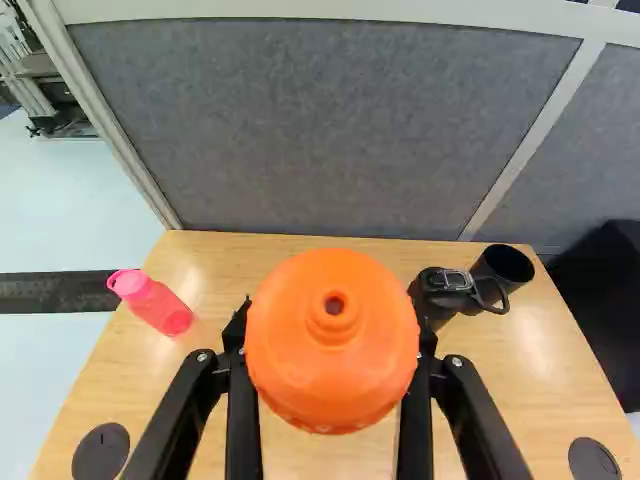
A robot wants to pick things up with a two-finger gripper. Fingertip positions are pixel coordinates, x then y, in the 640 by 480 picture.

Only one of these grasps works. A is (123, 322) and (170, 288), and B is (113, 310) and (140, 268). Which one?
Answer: B

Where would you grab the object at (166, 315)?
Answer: [[112, 303], [159, 273]]

